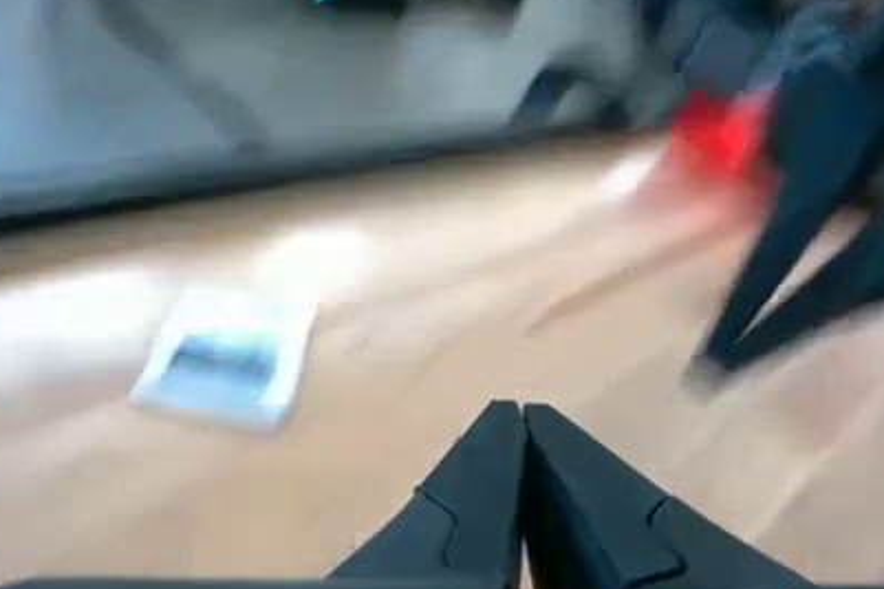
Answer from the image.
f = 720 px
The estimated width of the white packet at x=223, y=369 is 2.2 inches.
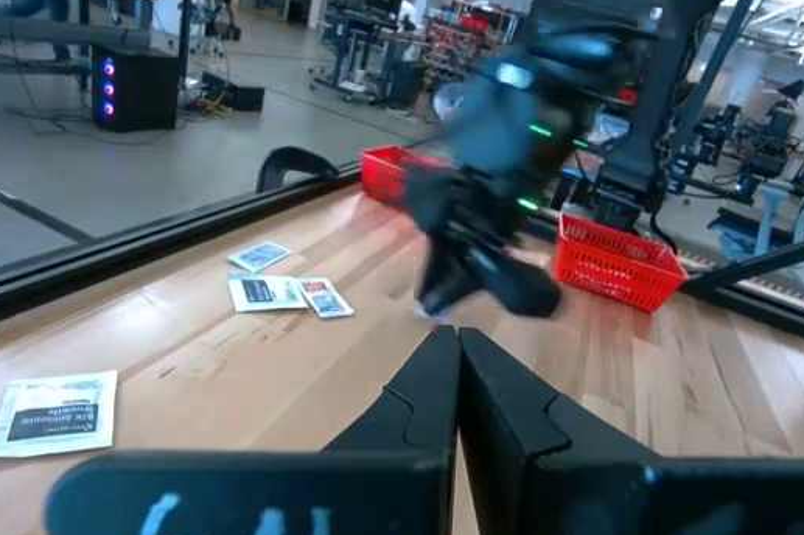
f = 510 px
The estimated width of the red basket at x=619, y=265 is 5.6 inches.
